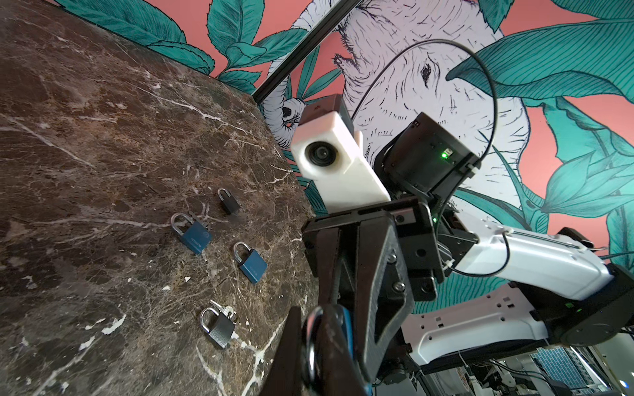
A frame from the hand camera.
With scissors working down from the picture's top, which of the dark grey padlock at pixel (221, 330) or the small black padlock at pixel (229, 204) do they reach first?

The small black padlock

With image rows numbered from the top starting at zero, is the row number of the dark grey padlock at pixel (221, 330) smaller than that of the big blue padlock at pixel (196, 237)?

No

